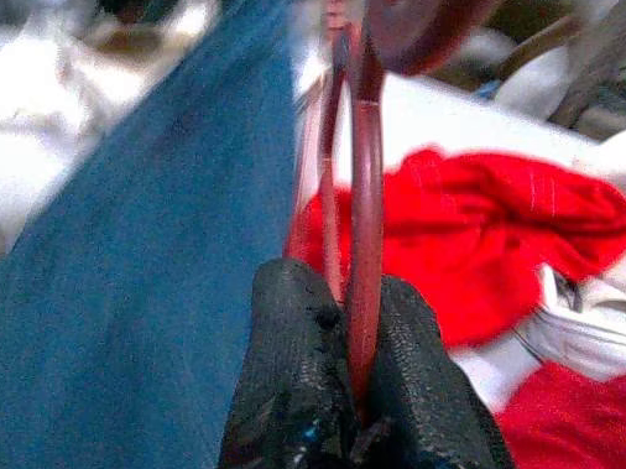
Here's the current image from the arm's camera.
pixel (x=67, y=92) behind pixel (x=434, y=343) (depth): 0.457 m
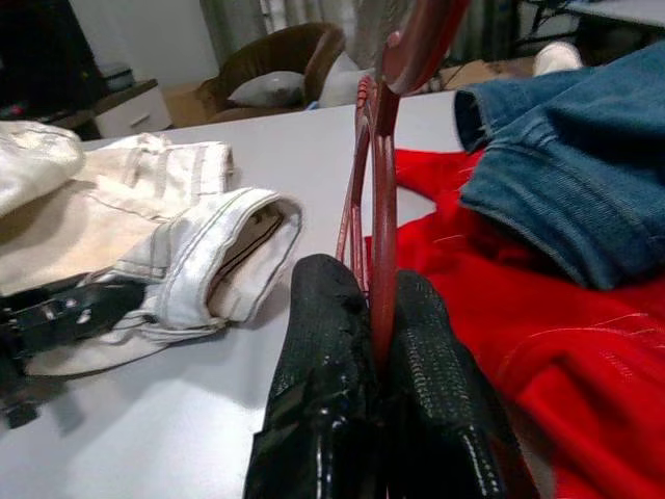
pixel (x=197, y=200) behind pixel (x=281, y=262) (depth): 0.181 m
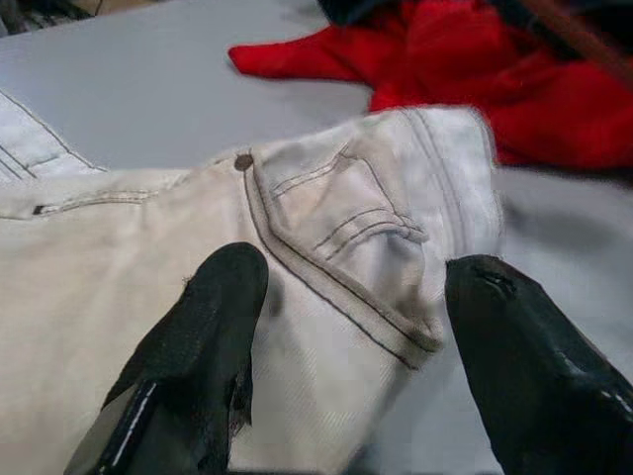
pixel (x=265, y=308) behind pixel (x=190, y=317) (depth): 0.042 m
